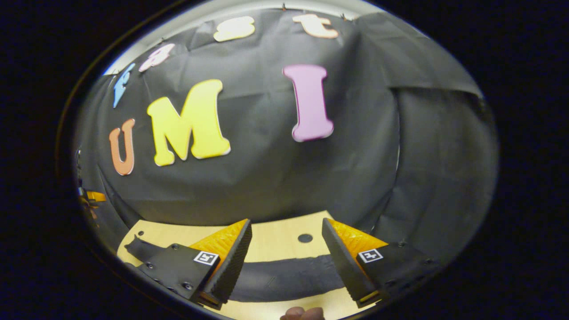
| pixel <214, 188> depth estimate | 48cm |
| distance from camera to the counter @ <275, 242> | 42cm |
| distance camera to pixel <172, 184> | 45cm |
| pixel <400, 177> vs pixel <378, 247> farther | Pixel <400, 177> |
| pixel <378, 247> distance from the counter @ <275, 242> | 43cm |
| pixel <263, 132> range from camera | 46cm |
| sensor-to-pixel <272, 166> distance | 50cm |
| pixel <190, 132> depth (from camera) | 42cm |
